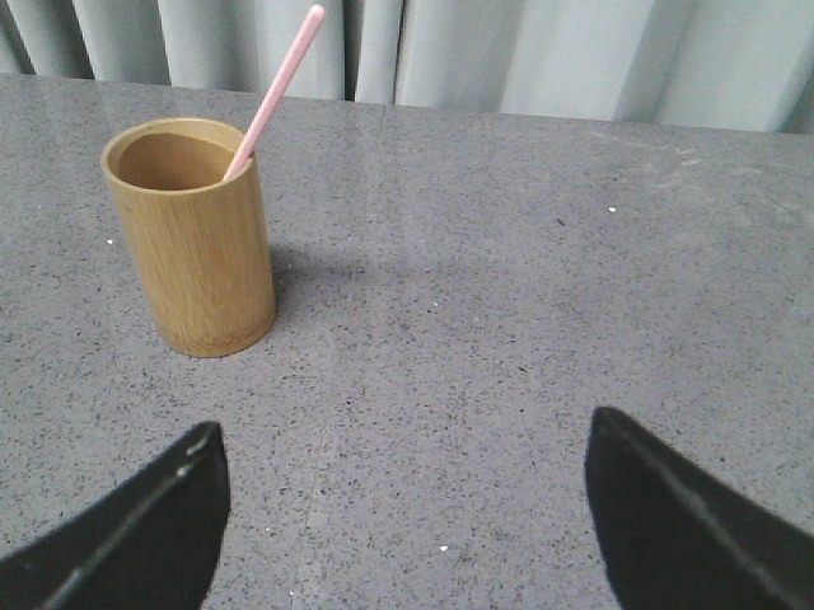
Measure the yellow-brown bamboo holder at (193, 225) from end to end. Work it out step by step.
Physical size ≈ 14.7 cm
Edge pixels: (163, 119), (241, 348)
Apparent size = √((241 − 163)² + (348 − 119)²) = 242 px
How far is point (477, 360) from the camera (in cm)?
41.9
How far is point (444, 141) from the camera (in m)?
0.63
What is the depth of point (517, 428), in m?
0.38
